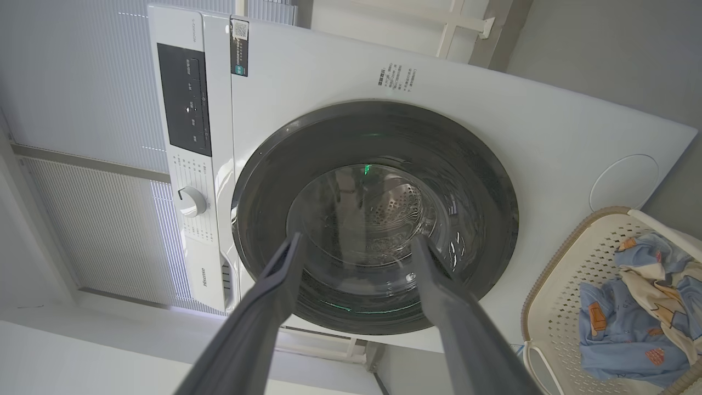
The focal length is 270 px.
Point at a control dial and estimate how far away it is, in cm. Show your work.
Location: (190, 202)
Edge pixels: (182, 188), (196, 215)
Apparent size = √((196 − 182)² + (215 − 188)²) = 30 px
Physical size ≈ 4.9 cm
Depth = focal length × physical size ÷ apparent size = 270 × 4.9 ÷ 30 = 44.1 cm
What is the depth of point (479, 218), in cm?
39.1
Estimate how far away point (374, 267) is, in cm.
52.9
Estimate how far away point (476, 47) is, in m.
1.026
